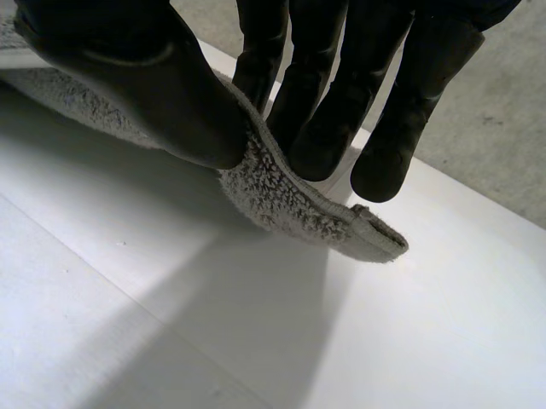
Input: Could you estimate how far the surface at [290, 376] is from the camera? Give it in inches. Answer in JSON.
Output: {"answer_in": 6.4}
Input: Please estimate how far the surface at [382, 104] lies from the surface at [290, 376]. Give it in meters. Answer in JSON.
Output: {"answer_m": 0.525}
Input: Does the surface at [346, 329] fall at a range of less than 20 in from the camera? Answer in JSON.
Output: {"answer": true}
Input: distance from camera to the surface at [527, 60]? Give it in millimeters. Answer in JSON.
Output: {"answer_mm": 482}
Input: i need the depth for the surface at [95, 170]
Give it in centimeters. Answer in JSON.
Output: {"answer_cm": 22.6}
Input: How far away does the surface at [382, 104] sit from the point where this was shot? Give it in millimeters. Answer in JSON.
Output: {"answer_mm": 583}
